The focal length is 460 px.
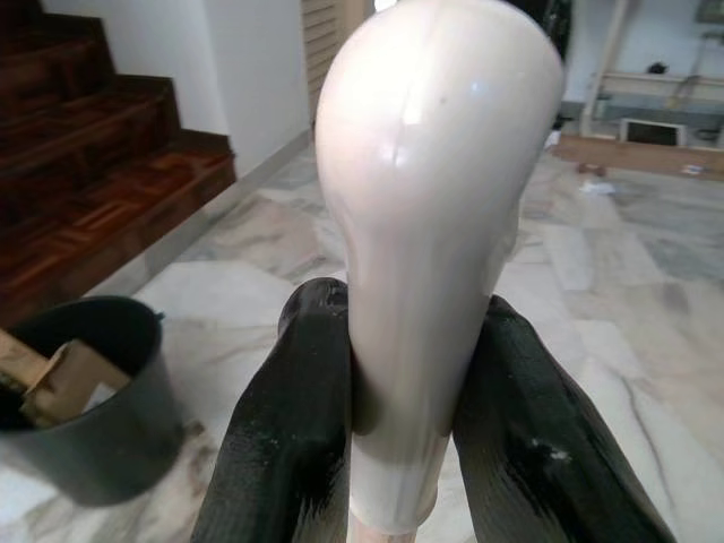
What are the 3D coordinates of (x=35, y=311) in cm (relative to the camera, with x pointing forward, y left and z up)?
(100.8, 72.1, -9.4)

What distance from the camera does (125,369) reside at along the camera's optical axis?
0.887 meters

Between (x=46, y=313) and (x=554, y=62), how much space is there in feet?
3.135

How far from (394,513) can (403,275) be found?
0.227 feet

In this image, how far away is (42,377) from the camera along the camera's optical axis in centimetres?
74.2

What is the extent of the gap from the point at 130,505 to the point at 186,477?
100 mm

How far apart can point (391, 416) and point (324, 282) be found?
2.8 cm

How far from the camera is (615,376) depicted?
0.997m

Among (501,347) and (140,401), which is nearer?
(501,347)

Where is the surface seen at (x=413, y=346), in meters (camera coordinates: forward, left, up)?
(0.066, -0.007, -0.011)

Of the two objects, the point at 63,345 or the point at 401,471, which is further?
the point at 63,345

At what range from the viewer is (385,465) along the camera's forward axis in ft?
0.294

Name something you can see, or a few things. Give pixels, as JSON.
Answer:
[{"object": "broom handle", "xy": [437, 225]}]

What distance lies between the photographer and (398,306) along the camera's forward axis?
63 millimetres

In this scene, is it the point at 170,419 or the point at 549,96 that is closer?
the point at 549,96

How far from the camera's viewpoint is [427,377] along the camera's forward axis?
70 millimetres

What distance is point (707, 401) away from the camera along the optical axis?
942 mm

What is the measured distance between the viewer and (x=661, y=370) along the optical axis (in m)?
1.007
